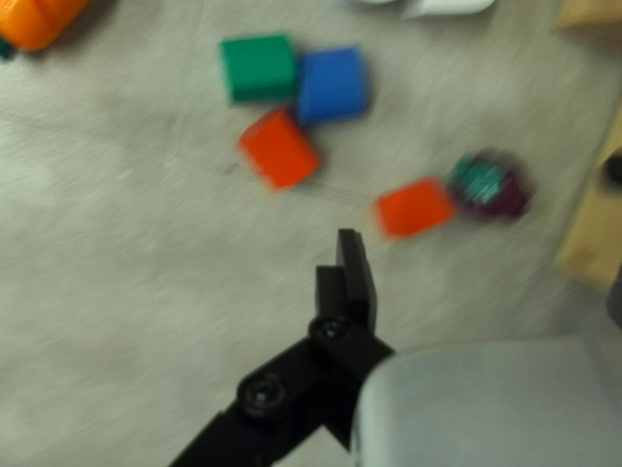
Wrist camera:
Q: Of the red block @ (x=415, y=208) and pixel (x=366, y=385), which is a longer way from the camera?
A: red block @ (x=415, y=208)
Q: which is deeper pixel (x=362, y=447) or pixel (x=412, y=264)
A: pixel (x=412, y=264)
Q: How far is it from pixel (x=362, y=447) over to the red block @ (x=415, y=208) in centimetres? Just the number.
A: 25.7
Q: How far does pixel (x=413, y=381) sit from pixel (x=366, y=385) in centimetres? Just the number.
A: 0.8
